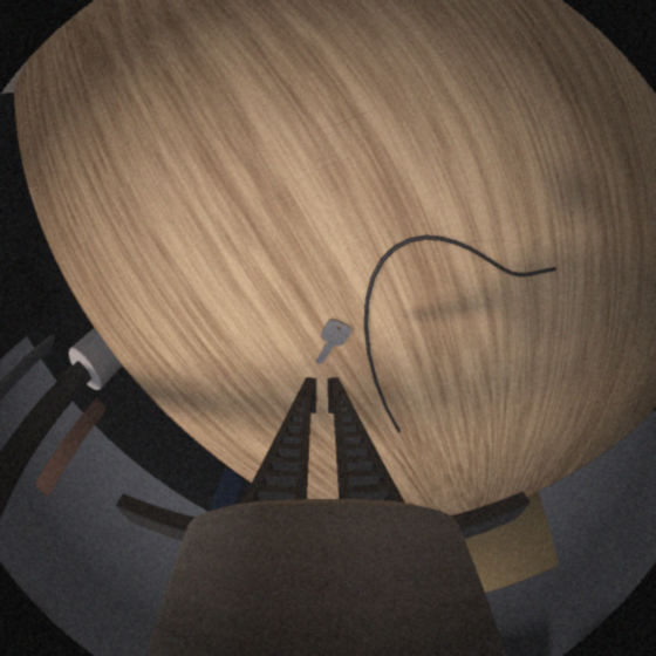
For the key @ (333, 336) versus the spot at pixel (76, 346), the deeper object is the spot at pixel (76, 346).
Between the spot at pixel (443, 220) and the spot at pixel (241, 251), the nearer to the camera turns out to be the spot at pixel (443, 220).
Looking through the camera, the spot at pixel (421, 340) is about 210 mm away.
